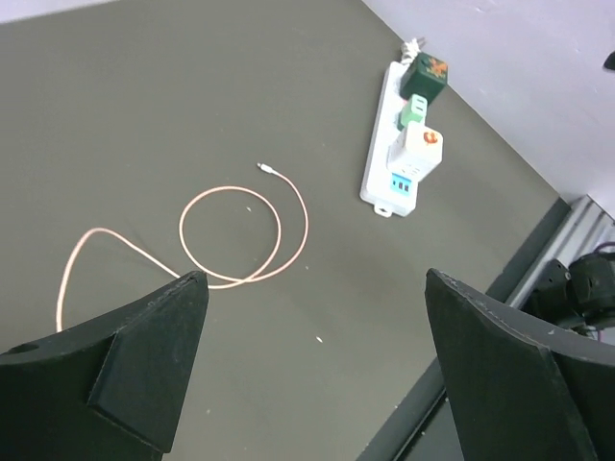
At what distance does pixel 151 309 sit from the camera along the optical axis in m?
0.101

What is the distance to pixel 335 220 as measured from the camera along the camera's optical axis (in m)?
0.523

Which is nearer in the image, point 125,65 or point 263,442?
point 263,442

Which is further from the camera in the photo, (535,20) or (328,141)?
(535,20)

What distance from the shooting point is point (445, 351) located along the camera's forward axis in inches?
4.91

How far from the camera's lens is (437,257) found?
55.1cm

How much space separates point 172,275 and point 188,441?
17.0 centimetres

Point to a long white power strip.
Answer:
(377,169)

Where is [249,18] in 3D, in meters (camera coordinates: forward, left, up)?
(0.656, 0.111, 0.375)

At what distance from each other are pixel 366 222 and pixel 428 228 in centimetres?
10.4

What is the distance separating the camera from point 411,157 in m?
0.518

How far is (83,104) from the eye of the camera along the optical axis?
1.570ft

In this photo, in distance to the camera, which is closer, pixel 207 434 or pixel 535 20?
pixel 207 434

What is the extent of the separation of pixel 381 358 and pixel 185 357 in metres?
0.370

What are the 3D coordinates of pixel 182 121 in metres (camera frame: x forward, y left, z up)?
(0.515, 0.179, 0.151)

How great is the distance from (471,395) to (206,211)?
1.346 ft

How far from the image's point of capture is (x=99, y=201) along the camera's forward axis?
430 mm

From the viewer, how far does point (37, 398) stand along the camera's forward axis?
2.37 inches
